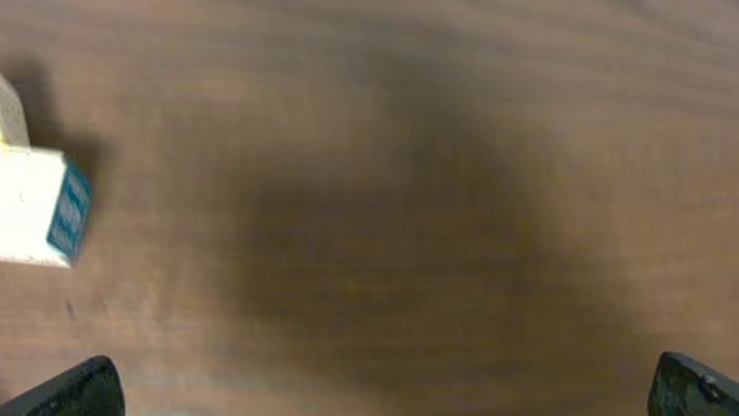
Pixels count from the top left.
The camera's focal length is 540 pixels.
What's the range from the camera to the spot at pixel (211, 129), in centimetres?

The camera is 22.0 cm from the spot at pixel (211, 129).

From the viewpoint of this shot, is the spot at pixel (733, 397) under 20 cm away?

yes

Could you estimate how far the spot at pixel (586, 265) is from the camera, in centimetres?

The camera is 23.3 cm from the spot at pixel (586, 265).

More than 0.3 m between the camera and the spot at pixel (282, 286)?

no

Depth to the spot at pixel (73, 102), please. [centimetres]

The depth is 21.2 cm.

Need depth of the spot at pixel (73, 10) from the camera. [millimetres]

Close to 224 mm.

